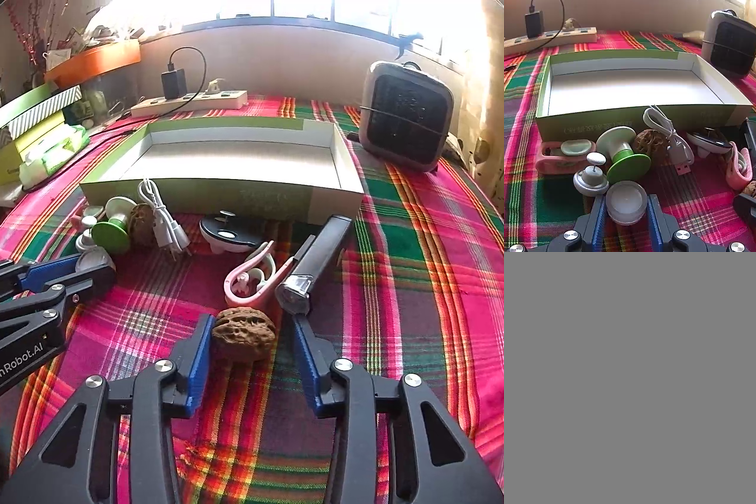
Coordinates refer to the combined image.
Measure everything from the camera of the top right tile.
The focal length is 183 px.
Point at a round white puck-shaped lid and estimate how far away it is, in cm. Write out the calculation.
Position in the image: (626, 202)
Edge pixels: (626, 180), (626, 225)
Apparent size = 225 − 180 = 45 px
Real size ≈ 3.0 cm
Depth = focal length × real size ÷ apparent size = 183 × 3.0 ÷ 45 = 12.2 cm
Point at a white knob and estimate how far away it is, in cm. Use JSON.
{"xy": [592, 179], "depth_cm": 11.6}
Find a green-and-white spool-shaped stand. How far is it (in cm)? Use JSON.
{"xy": [622, 149], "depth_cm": 12.9}
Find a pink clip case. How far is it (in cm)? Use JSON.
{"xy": [563, 159], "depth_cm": 12.6}
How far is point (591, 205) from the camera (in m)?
0.13
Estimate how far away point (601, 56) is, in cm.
23.5
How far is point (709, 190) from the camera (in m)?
0.14
